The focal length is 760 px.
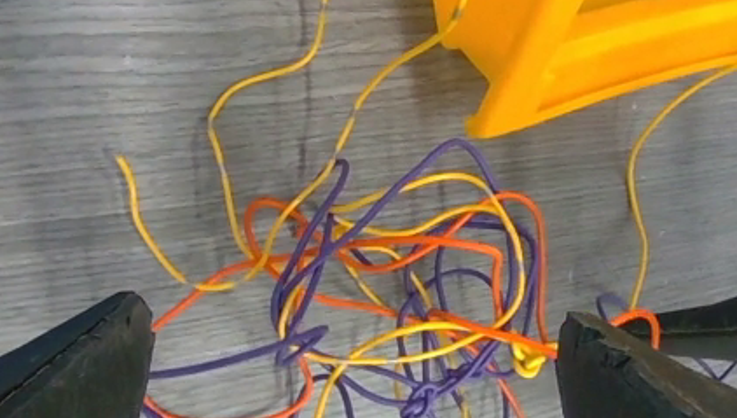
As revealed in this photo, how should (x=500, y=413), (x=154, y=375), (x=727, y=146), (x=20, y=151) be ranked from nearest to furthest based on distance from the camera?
(x=20, y=151)
(x=154, y=375)
(x=500, y=413)
(x=727, y=146)

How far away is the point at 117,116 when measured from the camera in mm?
194

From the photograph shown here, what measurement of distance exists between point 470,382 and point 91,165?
0.456 ft

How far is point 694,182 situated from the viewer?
283 mm

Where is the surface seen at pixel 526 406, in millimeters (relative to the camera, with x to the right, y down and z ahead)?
(55, 69, 263)

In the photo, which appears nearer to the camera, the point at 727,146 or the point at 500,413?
the point at 500,413

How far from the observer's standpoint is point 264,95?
21.0 cm

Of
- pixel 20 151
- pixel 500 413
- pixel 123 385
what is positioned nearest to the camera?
pixel 123 385

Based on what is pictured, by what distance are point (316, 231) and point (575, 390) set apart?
10.6cm

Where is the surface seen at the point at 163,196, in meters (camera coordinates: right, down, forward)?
(-0.055, -0.003, 0.202)

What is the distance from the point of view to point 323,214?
22.1 centimetres

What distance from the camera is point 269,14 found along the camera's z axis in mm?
207

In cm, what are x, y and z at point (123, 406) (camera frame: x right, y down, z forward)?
(-4.3, 3.5, 13.1)

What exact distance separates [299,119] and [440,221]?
55 millimetres

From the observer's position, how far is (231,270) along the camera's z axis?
211mm

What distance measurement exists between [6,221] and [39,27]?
0.159 ft

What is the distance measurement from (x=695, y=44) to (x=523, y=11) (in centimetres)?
7.9

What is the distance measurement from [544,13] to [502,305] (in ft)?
0.37

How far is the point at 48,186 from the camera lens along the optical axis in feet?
0.62

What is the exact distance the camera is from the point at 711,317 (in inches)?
8.13

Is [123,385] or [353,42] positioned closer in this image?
[123,385]

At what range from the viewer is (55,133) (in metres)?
0.19

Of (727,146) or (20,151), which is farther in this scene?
(727,146)
